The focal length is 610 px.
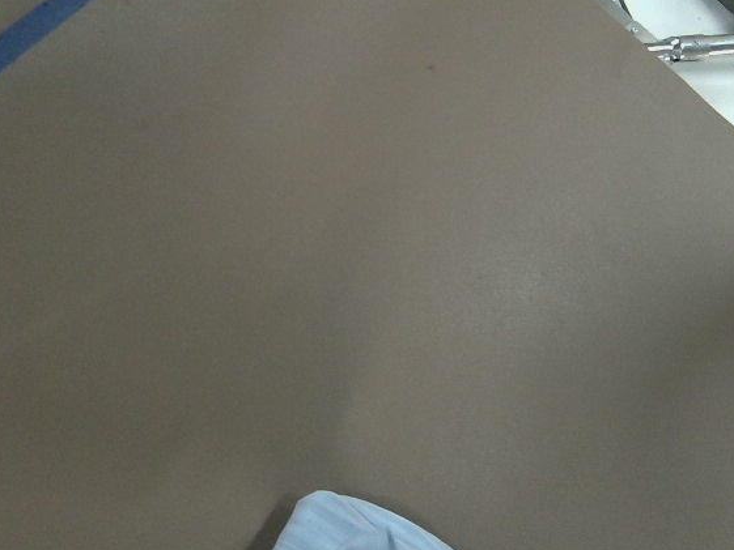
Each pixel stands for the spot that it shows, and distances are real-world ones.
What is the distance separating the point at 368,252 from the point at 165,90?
9.7 cm

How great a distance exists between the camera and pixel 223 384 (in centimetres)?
20.1

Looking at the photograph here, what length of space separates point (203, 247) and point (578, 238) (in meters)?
0.171

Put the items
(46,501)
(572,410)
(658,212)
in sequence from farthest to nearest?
(658,212) > (572,410) > (46,501)

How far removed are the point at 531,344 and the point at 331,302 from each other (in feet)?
0.292

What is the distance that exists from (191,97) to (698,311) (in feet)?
0.828

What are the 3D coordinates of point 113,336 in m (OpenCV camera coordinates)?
(-0.081, 0.020, 0.192)

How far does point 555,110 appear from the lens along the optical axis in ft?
0.995

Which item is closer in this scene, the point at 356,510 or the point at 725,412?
the point at 356,510

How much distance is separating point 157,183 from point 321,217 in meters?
0.061

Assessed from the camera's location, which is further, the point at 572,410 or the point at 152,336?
the point at 572,410

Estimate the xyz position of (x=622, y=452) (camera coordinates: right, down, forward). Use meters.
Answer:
(0.107, 0.075, 0.257)

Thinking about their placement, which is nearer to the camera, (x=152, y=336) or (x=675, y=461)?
(x=152, y=336)

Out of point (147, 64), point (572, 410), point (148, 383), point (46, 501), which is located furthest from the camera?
point (572, 410)

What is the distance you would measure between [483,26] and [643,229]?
126 millimetres

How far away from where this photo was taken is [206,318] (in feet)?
0.675

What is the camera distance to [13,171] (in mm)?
195

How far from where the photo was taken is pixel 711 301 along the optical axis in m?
0.306

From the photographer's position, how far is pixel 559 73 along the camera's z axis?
0.312m

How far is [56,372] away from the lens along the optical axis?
183 millimetres

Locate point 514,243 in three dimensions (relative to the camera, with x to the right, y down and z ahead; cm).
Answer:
(6.4, -1.4, 26.8)

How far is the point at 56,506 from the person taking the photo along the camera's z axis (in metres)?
0.172

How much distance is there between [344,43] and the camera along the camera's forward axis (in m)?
0.264
